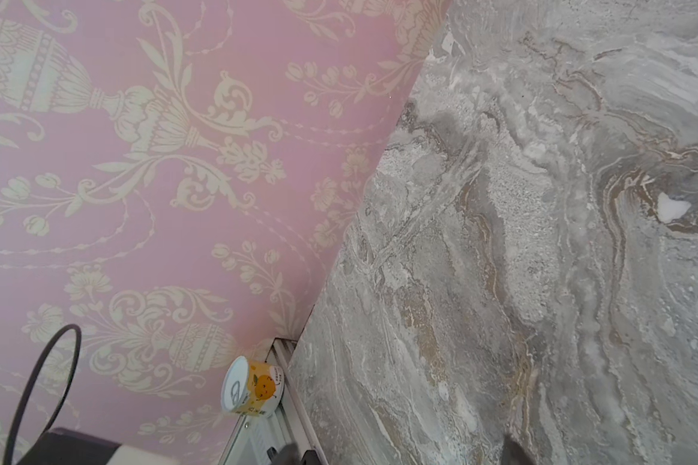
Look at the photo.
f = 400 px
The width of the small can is 0.091 m.
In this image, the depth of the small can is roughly 0.587 m.
